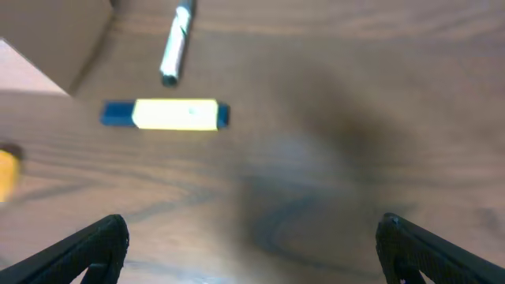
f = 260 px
* **the blue eraser at 118,110 distance from fingertips (centimeters):** 19.8
